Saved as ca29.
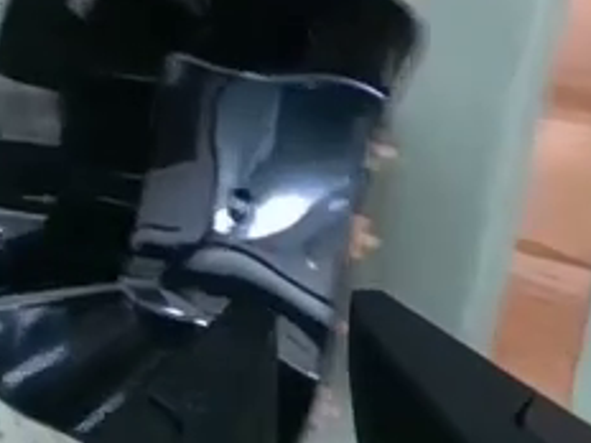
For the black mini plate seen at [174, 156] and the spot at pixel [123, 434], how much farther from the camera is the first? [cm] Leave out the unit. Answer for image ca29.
7.0
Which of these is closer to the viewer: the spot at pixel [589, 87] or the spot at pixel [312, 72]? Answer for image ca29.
spot at pixel [312, 72]
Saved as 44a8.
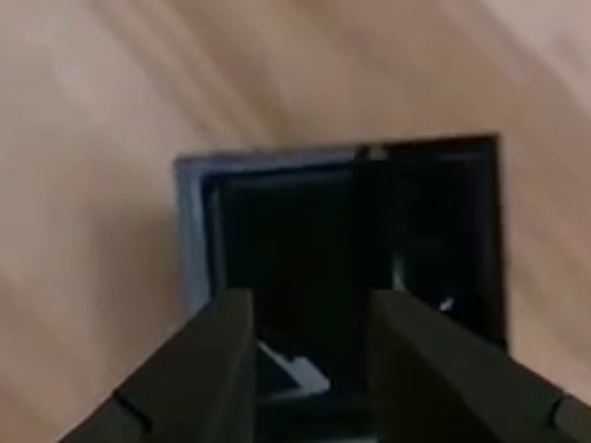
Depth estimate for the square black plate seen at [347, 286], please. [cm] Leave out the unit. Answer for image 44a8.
15.7
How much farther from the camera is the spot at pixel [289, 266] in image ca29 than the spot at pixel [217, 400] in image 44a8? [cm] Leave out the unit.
5.4
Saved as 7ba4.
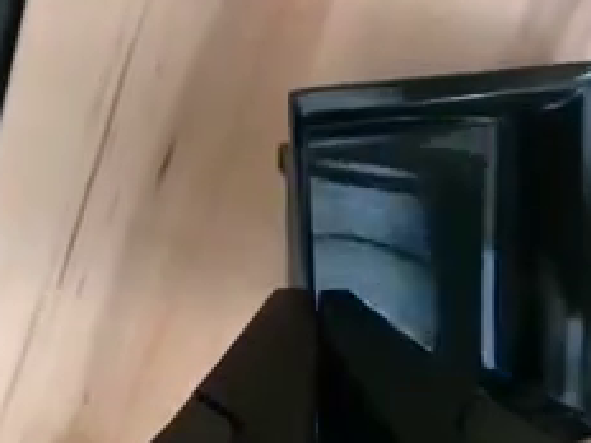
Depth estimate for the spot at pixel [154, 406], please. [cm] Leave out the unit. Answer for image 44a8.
7.2
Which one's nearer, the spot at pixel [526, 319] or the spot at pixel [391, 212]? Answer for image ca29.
spot at pixel [391, 212]
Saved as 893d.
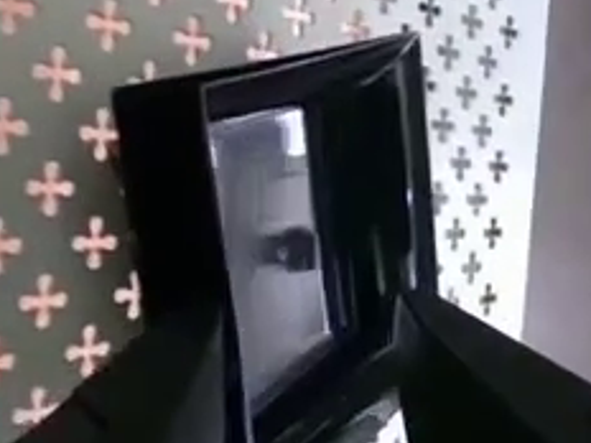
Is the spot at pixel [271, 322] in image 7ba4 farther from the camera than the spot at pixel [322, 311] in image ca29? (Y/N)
N
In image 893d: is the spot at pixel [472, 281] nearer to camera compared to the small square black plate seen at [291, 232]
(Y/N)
N
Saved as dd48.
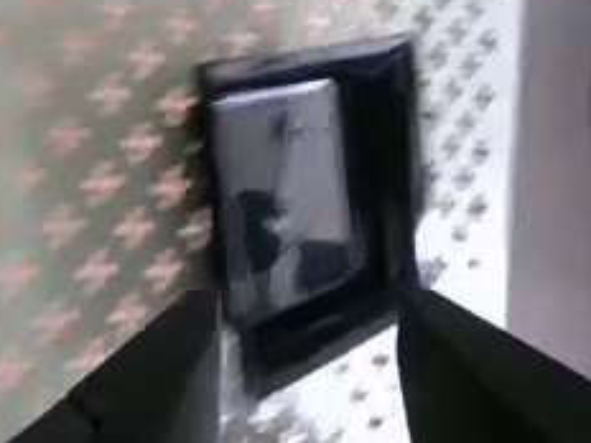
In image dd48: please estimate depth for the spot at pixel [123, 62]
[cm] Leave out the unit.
14.8
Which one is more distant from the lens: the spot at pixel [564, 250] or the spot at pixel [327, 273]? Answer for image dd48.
spot at pixel [564, 250]
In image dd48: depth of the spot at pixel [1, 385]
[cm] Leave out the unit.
13.5
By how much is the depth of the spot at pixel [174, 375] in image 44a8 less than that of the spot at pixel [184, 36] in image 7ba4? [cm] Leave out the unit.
6.1
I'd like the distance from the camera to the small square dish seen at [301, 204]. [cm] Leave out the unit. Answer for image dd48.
17.1
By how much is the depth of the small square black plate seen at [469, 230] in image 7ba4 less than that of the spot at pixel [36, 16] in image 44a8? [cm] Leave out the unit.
2.8
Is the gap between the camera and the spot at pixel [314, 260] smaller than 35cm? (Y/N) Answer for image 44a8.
Y
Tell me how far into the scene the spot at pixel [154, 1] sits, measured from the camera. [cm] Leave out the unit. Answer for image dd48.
15.2
